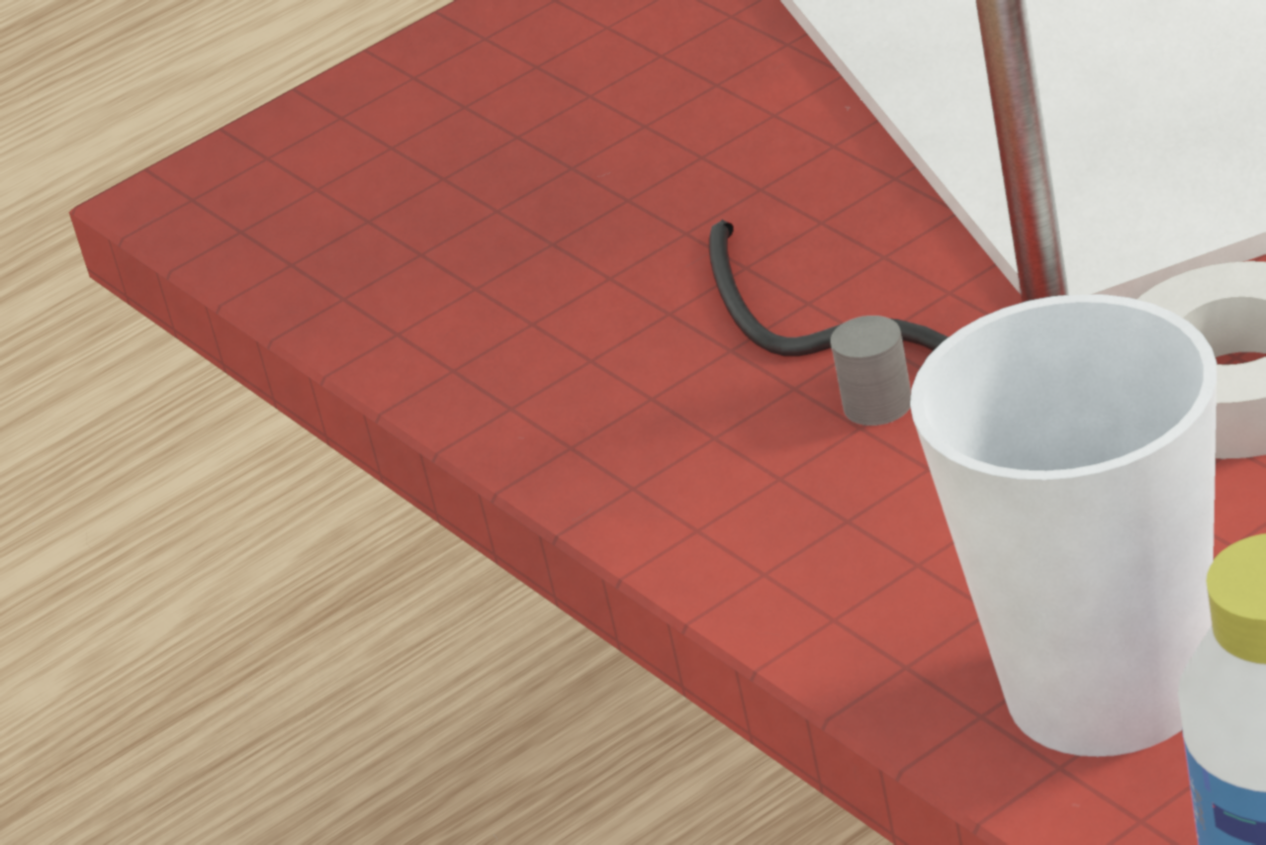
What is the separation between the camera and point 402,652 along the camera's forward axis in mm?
2117

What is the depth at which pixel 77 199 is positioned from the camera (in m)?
2.544

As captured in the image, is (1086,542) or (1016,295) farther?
(1016,295)

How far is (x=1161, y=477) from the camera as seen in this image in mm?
951

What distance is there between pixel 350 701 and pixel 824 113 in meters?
0.880

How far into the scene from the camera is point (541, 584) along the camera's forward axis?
1142mm

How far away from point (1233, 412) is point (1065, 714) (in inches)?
4.92

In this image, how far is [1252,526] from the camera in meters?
1.069

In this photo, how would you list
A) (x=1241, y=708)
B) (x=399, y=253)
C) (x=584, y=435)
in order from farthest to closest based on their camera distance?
(x=399, y=253) > (x=584, y=435) > (x=1241, y=708)

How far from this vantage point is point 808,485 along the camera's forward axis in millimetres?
1119

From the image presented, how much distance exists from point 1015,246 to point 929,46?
0.519 ft

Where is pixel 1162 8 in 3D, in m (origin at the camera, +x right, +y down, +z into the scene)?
(0.166, -0.130, 1.270)

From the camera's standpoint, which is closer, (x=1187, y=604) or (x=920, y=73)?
(x=1187, y=604)

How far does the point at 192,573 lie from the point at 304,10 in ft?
1.957

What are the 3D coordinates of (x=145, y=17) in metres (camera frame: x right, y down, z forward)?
(-0.327, -0.272, 2.717)

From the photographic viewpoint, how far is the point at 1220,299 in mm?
1121

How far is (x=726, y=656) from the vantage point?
1067 millimetres

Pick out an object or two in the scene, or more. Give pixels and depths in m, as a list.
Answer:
- cup (1088, 537): 0.956 m
